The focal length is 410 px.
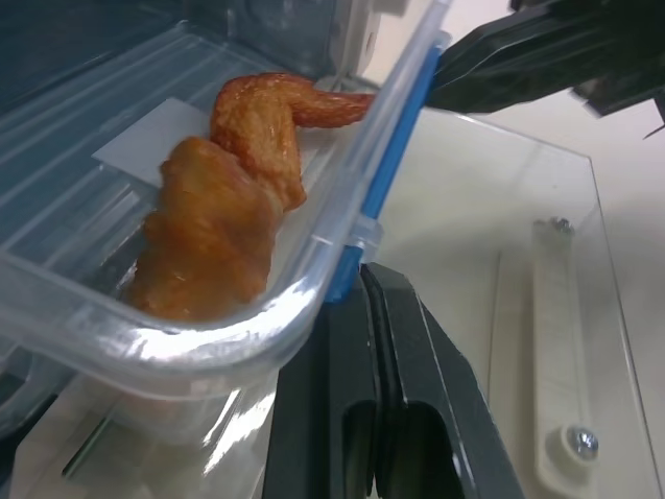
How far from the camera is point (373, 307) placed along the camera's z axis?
0.071 metres

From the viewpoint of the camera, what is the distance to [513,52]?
0.414 ft

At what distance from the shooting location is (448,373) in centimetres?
6.1

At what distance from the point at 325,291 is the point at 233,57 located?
0.647 feet

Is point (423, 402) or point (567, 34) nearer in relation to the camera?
point (423, 402)

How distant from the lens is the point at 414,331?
0.217 ft

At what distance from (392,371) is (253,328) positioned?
2.2cm

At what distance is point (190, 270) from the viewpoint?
11.6 cm

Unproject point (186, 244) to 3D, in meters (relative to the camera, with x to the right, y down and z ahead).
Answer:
(-0.042, -0.001, 0.117)

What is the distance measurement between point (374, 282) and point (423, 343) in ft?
0.052

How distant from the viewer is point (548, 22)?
12.5cm

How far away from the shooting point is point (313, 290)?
68 mm

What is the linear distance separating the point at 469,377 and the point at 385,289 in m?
0.020

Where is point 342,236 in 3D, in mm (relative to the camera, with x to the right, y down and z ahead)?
(2, -2, 77)

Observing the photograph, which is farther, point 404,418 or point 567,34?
point 567,34

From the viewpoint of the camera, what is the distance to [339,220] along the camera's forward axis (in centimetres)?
7.9

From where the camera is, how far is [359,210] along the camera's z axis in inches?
3.27

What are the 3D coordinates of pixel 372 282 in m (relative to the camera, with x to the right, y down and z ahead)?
(0.007, 0.006, 0.076)

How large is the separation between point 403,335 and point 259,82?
13.9 cm
